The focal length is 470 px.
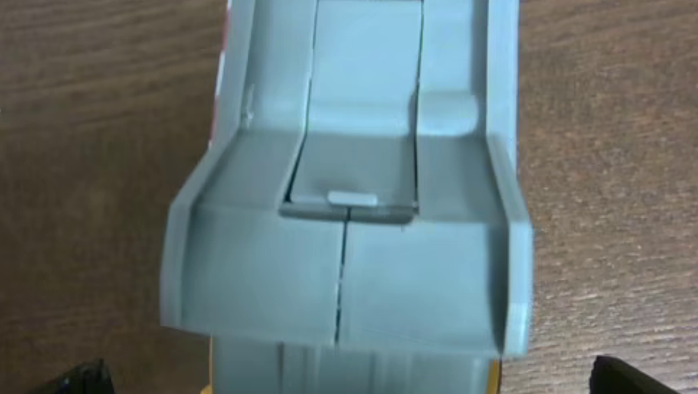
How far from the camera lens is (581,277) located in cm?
12.9

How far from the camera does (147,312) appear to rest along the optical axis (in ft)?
0.44

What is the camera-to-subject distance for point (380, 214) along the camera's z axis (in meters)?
0.06

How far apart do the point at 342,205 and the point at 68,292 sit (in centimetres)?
11.4

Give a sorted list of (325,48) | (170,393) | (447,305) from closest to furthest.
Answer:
(447,305) → (325,48) → (170,393)

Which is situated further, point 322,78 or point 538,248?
point 538,248

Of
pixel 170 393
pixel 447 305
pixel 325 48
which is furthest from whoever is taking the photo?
pixel 170 393

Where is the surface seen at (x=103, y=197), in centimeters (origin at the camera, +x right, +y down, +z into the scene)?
(-7.5, 0.0, 14.1)

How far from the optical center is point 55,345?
132mm

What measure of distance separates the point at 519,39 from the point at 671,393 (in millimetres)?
104

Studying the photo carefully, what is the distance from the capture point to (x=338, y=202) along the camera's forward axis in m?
0.06

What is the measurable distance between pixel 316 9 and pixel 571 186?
0.304ft

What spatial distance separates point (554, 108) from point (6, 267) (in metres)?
0.17

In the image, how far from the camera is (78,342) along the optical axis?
0.434ft

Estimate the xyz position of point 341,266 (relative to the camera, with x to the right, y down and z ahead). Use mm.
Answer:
(-1, 9, 58)

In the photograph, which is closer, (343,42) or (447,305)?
(447,305)

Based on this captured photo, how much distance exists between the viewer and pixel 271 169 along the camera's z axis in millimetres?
66

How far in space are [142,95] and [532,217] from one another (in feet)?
0.41

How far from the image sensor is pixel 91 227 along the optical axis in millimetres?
139

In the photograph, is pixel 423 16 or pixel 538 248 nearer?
pixel 423 16

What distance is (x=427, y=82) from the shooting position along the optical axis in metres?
0.07

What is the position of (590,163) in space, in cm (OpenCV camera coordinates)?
(6.9, -0.9, 13.5)

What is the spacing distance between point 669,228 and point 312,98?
0.11 meters
